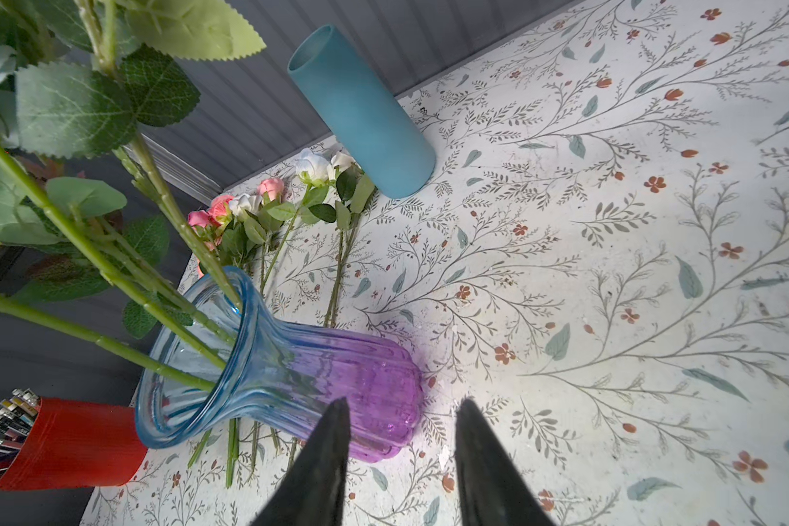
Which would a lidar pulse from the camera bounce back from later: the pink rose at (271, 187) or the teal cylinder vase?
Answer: The pink rose
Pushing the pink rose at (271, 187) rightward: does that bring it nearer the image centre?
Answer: Yes
